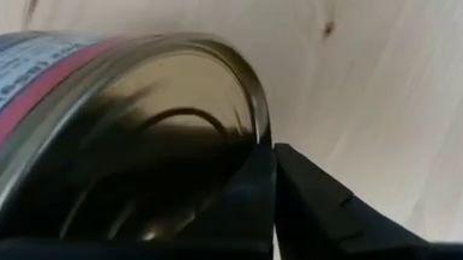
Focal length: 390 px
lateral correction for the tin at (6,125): left
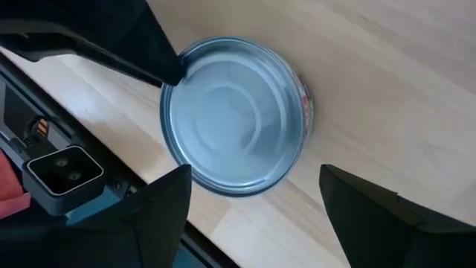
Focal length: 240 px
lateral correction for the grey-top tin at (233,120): left
